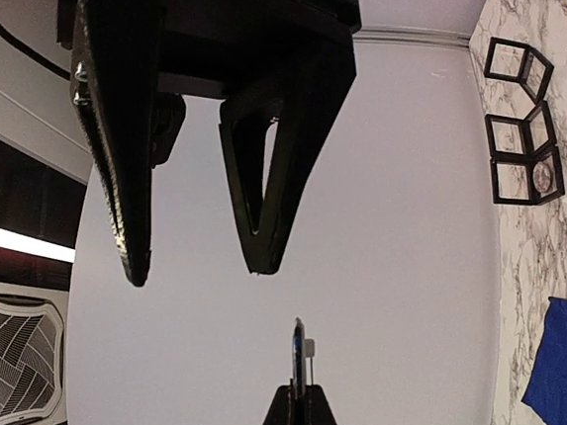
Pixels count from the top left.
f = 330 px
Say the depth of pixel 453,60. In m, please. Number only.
0.678
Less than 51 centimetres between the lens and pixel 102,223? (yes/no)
no
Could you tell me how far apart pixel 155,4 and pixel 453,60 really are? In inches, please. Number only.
32.2
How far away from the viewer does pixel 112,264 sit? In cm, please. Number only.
70.1
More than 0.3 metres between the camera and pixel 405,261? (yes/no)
yes
